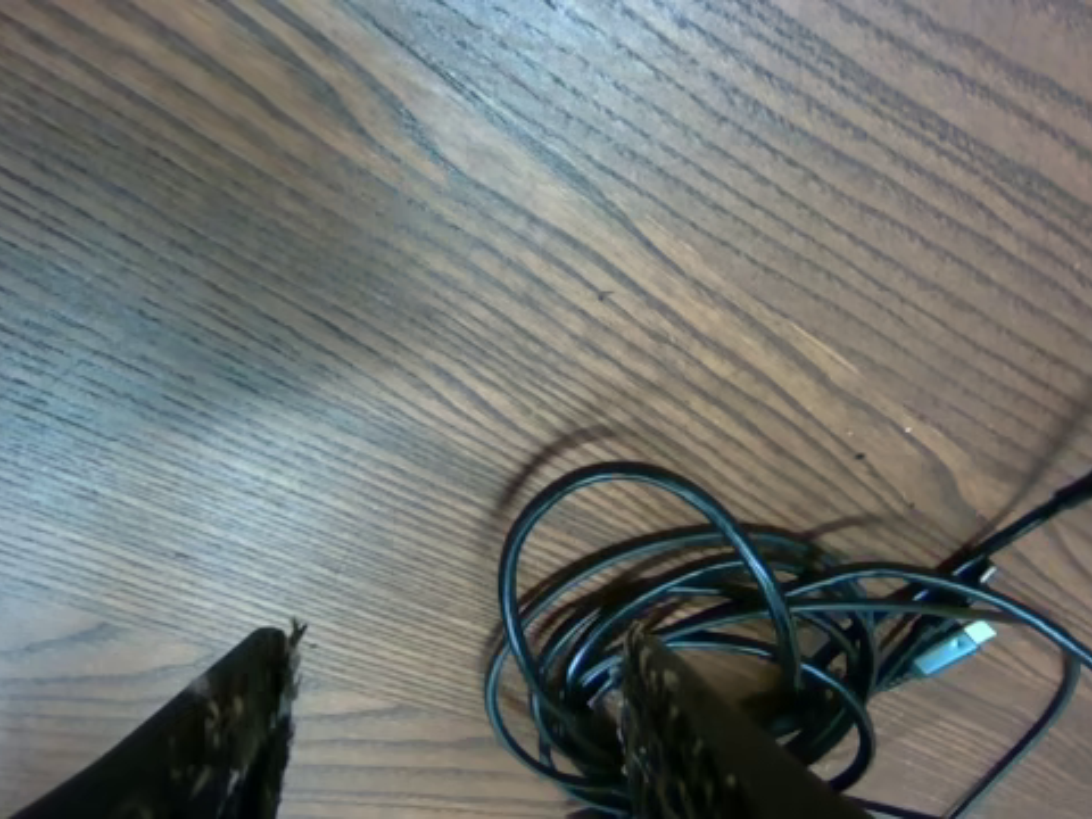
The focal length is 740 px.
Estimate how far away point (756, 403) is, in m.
0.20
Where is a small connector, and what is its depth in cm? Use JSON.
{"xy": [958, 647], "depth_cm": 26.5}
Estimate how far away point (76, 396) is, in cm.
16.4
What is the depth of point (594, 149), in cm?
15.6
